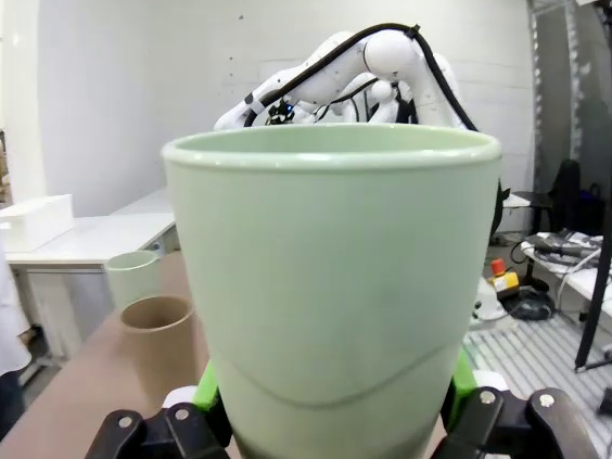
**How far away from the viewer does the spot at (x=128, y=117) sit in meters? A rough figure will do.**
2.7 m or so.

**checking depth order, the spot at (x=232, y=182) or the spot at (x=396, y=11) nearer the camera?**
The spot at (x=232, y=182) is nearer.

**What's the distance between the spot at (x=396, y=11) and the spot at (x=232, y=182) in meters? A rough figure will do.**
Somewhere around 4.0 m.

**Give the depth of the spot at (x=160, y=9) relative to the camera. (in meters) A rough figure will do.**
Around 3.1 m.

